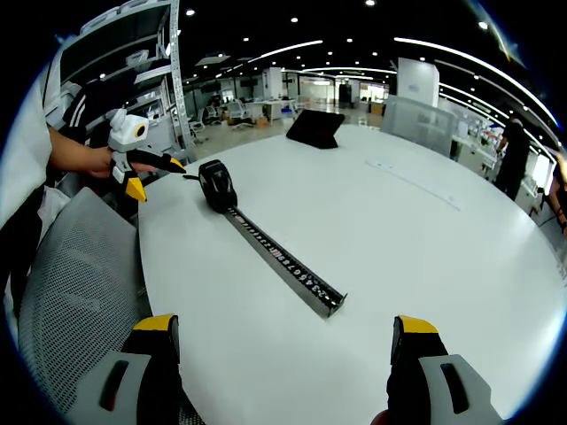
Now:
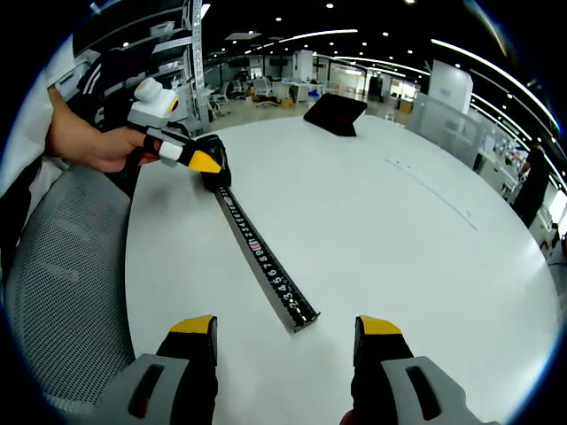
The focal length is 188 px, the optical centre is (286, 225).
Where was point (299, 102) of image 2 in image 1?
[274, 120]
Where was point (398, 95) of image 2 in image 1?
[368, 98]
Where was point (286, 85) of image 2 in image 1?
[259, 105]
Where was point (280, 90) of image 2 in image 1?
[254, 111]
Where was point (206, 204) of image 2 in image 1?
[219, 224]
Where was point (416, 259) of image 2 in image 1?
[411, 242]
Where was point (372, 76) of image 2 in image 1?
[341, 84]
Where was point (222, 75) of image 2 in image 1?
[196, 102]
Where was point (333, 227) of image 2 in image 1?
[337, 227]
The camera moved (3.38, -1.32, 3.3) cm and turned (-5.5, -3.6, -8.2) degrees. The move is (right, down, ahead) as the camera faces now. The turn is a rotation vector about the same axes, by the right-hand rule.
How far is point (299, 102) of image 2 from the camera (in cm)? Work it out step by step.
Same point in image 1: (274, 120)
Lens distortion: too large to triangulate
Depth ≈ 382.9 cm
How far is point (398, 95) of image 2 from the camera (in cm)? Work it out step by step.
Same point in image 1: (368, 98)
Lens distortion: too large to triangulate
Depth ≈ 380.6 cm
